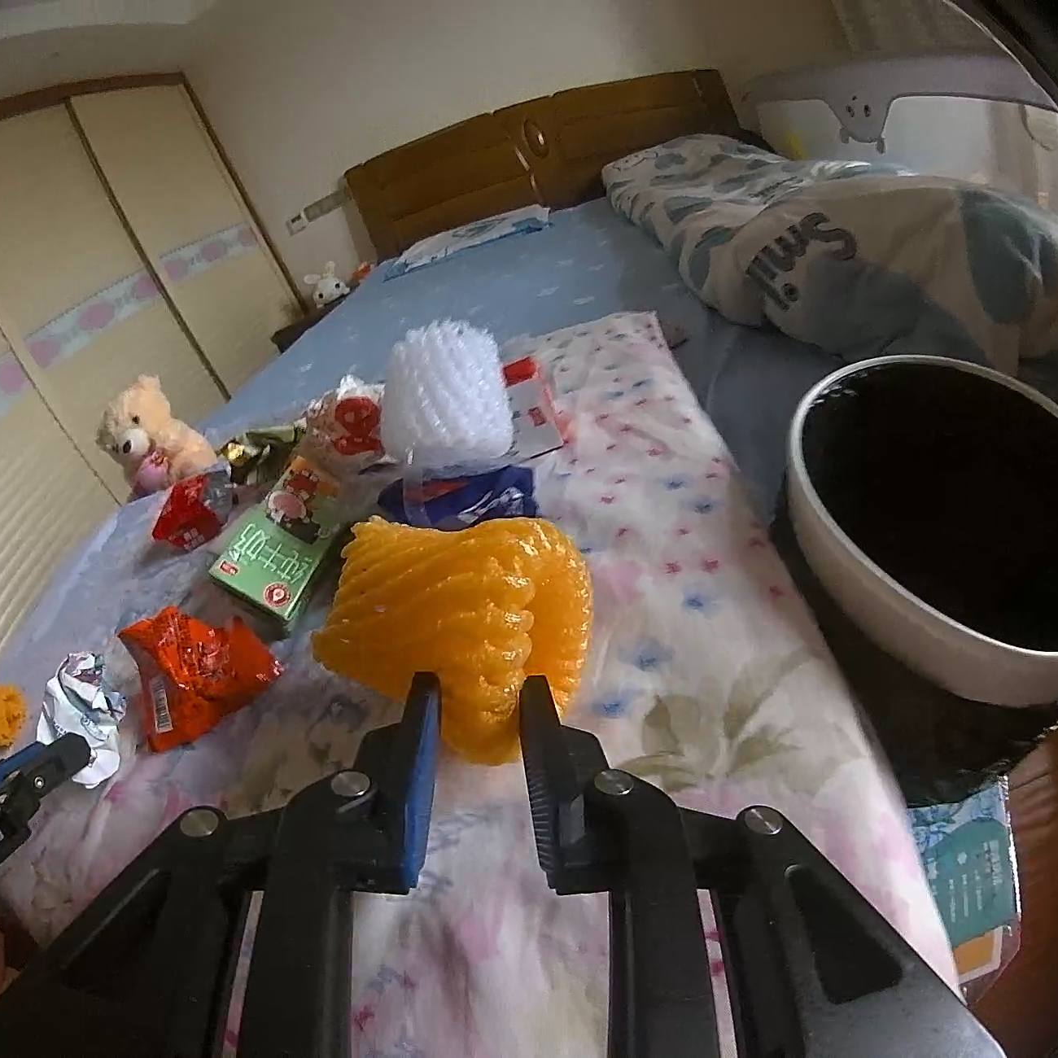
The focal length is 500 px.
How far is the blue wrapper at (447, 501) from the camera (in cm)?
21.8
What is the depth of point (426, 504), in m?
0.211
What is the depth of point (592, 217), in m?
1.384
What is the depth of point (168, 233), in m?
1.541
